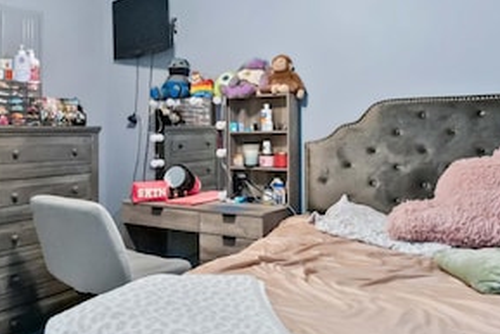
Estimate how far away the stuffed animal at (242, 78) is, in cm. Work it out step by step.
Endpoints: (226, 98), (266, 61)
True size: about 34.3 cm
Apparent size = sqrt((266 - 226)^2 + (98 - 61)^2) = 54 px
Focal length: about 520 px
Distance from the camera = focal length * true size / apparent size = 520 * 34.3 / 54 = 330.3 cm
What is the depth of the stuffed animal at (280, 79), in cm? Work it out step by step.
Endpoints: (282, 53), (282, 93)
True size: about 24.5 cm
Apparent size = 93 - 53 = 40 px
Distance from the camera = focal length * true size / apparent size = 520 * 24.5 / 40 = 318.5 cm
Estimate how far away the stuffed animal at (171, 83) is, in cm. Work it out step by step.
Endpoints: (176, 58), (175, 99)
True size: about 28.9 cm
Apparent size = sqrt((176 - 175)^2 + (99 - 58)^2) = 41 px
Distance from the camera = focal length * true size / apparent size = 520 * 28.9 / 41 = 366.5 cm
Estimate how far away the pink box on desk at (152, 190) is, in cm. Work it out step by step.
Endpoints: (130, 193), (170, 191)
True size: about 25.7 cm
Apparent size = sqrt((170 - 130)^2 + (193 - 191)^2) = 40 px
Distance from the camera = focal length * true size / apparent size = 520 * 25.7 / 40 = 334.1 cm
